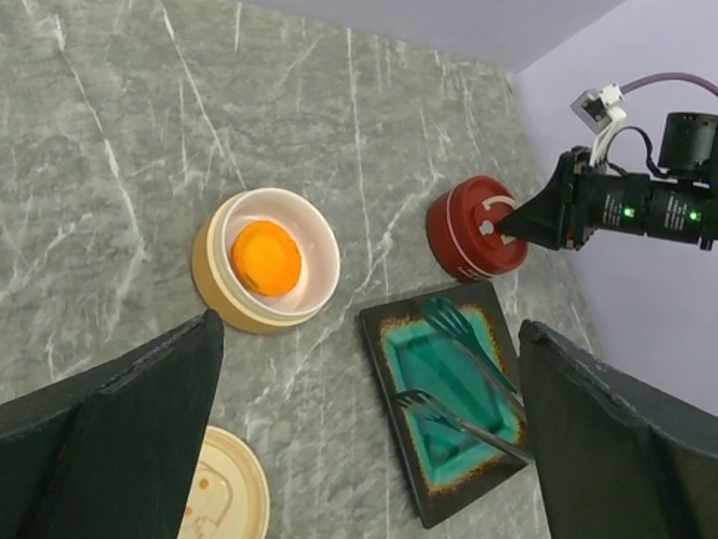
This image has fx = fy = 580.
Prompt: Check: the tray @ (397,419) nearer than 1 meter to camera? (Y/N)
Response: Y

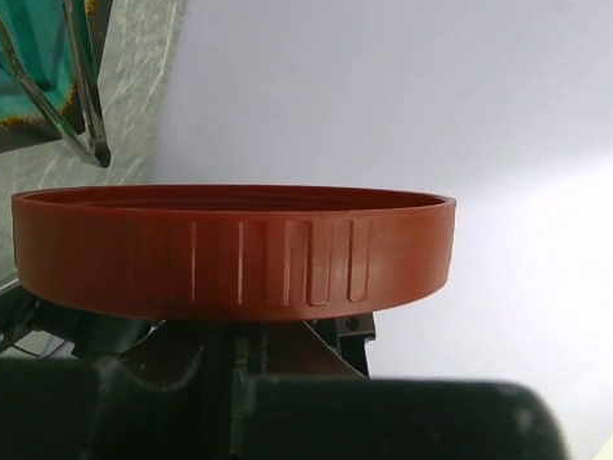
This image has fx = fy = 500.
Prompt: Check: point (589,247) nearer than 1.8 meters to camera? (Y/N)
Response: Y

